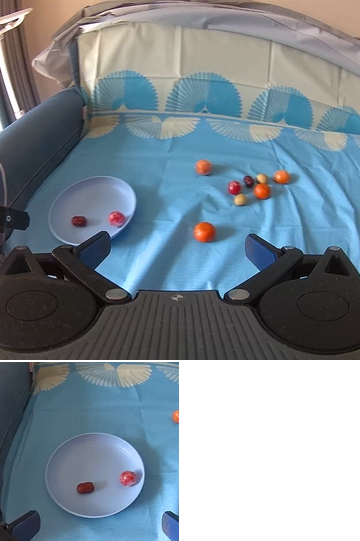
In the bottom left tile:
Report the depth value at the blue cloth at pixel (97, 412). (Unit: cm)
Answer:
Approx. 48.5cm
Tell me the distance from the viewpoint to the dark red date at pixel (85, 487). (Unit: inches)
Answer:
Approx. 13.7in
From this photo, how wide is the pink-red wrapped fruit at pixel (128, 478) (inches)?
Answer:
Approx. 1.3in
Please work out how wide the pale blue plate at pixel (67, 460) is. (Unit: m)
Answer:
Approx. 0.194m
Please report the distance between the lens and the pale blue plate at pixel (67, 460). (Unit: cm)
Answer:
Approx. 39.1cm
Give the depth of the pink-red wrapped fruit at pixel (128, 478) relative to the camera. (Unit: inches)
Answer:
Approx. 13.6in
